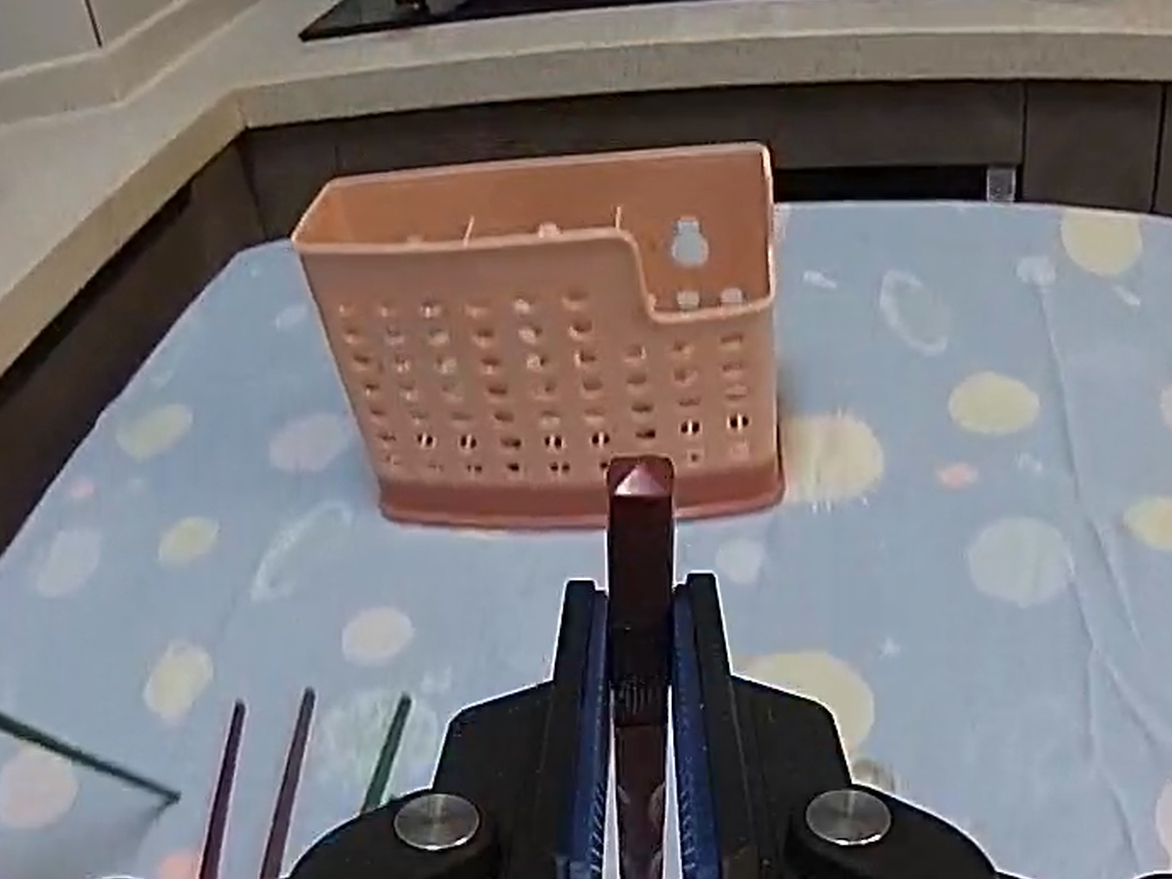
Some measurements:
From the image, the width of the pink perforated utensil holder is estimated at 18.0 cm.
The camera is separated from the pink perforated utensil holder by 40.1 cm.
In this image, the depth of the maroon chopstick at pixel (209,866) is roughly 33.1 cm.
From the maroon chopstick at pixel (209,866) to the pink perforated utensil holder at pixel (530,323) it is 24.2 cm.
